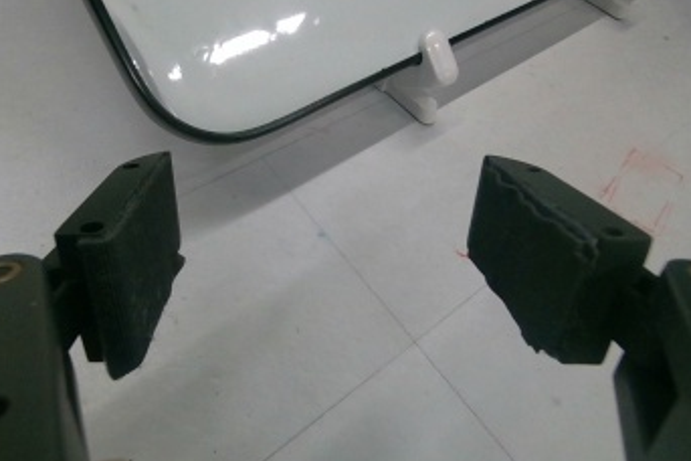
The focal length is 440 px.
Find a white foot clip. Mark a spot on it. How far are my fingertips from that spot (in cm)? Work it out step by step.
Where the fingertips would meet: pixel (318, 205), depth ≈ 10.8 cm
White foot clip: pixel (411, 87), depth ≈ 19.1 cm
Forward = object depth - fingertip depth = 19.1 - 10.8 = 8.3 cm
Right of the fingertips ≈ 4.4 cm
Down from the fingertips ≈ -5.5 cm
Straight-line distance = sqrt(forward^2 + right^2 + down^2) = sqrt(8.3^2 + 4.4^2 + (-5.5)^2) = 10.9 cm
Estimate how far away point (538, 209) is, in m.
0.085
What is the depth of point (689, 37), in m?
0.262
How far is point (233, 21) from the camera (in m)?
0.140
